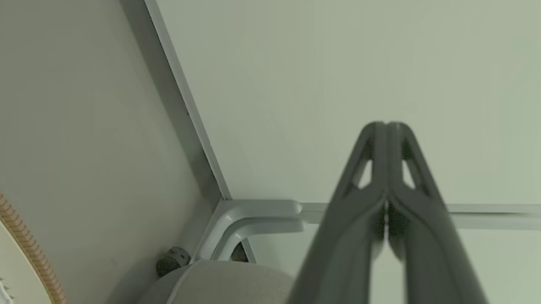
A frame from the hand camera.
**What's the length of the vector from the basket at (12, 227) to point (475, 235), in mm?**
818

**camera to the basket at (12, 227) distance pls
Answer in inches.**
16.8

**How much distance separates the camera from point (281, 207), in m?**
0.954

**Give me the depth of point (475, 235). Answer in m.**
0.872

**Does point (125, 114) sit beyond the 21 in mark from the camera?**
yes

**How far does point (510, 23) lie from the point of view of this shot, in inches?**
21.5

